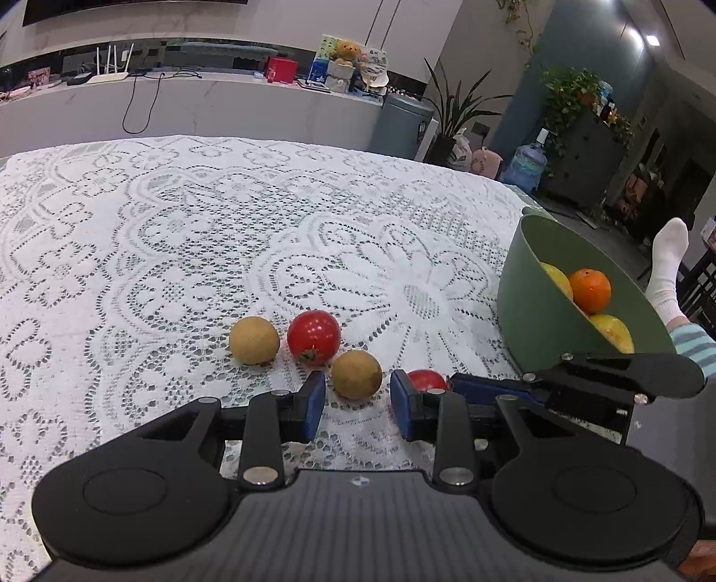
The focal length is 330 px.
In this image, the depth of the point at (401,327) is roughly 232 millimeters.
The estimated depth of the point at (258,29) from the camera is 1216 millimeters.
Seen from the camera, the point at (405,395) lies at a depth of 117 millimeters.
In camera coordinates, the point at (256,382) has a depth of 168 millimeters.
Looking through the camera, the point at (239,520) is about 46 millimeters away.
